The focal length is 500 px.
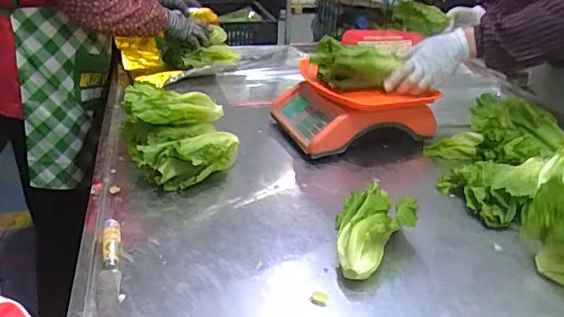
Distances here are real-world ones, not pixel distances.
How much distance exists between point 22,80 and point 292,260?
36.14 inches

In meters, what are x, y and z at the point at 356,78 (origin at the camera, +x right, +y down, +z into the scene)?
(0.153, -0.165, 1.025)

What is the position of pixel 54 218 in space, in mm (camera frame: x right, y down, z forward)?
(-677, 178, 1485)

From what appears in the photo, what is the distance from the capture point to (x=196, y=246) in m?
0.73

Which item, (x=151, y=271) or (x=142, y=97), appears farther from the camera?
(x=142, y=97)

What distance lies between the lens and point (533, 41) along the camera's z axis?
0.98 m

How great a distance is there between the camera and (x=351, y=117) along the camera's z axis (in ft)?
3.17

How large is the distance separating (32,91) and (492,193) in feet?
3.62

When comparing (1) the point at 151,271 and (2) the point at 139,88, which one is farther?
(2) the point at 139,88

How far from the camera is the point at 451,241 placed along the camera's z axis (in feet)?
2.49

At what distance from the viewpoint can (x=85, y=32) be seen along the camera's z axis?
1288mm

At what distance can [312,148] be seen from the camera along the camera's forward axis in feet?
3.24

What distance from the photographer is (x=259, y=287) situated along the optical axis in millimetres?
672

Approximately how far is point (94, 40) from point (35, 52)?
0.496 feet

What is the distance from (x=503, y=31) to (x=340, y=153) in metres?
0.39

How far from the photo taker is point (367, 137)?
39.00 inches

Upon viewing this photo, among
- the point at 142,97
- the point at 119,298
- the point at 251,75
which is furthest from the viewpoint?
the point at 251,75

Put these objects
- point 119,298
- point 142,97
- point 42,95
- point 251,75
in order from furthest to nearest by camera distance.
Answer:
point 251,75 > point 42,95 > point 142,97 > point 119,298

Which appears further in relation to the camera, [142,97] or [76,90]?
[76,90]

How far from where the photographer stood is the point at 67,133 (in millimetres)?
1363

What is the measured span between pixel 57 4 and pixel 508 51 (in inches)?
40.60

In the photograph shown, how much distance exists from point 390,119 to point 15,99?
0.93m

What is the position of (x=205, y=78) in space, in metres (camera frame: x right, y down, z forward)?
(-0.214, -0.222, 1.392)
